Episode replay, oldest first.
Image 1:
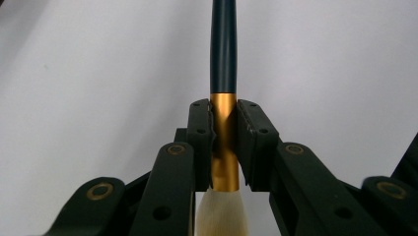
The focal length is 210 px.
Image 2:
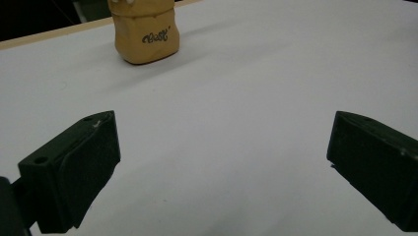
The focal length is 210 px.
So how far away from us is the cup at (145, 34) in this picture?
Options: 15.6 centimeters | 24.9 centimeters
24.9 centimeters

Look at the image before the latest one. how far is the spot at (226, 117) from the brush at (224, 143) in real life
1.1 centimeters

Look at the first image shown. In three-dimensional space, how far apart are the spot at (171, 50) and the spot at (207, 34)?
3.0 centimeters

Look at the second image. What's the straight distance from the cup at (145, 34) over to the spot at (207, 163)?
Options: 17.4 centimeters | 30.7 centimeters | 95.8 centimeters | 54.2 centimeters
17.4 centimeters

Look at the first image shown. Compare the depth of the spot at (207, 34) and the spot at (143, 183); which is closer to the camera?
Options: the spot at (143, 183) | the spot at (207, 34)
the spot at (143, 183)

